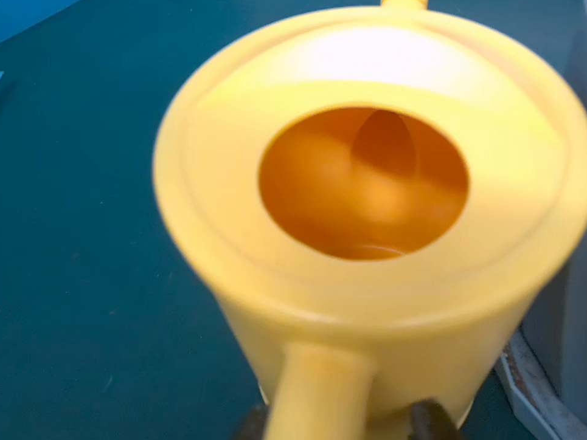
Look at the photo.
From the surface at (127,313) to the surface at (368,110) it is 16.6 cm.
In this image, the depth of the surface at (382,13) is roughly 11.4 cm.
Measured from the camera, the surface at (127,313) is 21.6 cm away.
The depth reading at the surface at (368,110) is 10.5 cm.
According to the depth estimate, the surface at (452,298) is 7.0 cm from the camera.
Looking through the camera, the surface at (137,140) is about 30.1 cm away.
